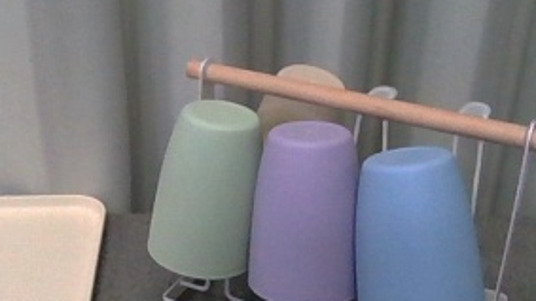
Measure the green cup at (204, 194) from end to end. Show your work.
Physical size ≈ 11.9 cm
Edge pixels: (194, 276), (216, 101)
Size in the image = sqrt((216 - 194)^2 + (276 - 101)^2) = 176 px
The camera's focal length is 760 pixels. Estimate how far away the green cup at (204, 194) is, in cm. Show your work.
Distance = focal length * physical size / size in the image = 760 * 11.9 / 176 = 51.4 cm
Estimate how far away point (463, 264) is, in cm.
43.7
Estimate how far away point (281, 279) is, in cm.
48.4
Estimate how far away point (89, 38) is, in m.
0.639
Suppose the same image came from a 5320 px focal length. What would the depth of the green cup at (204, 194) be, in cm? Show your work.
Distance = focal length * physical size / size in the image = 5320 * 11.9 / 176 = 359.7 cm
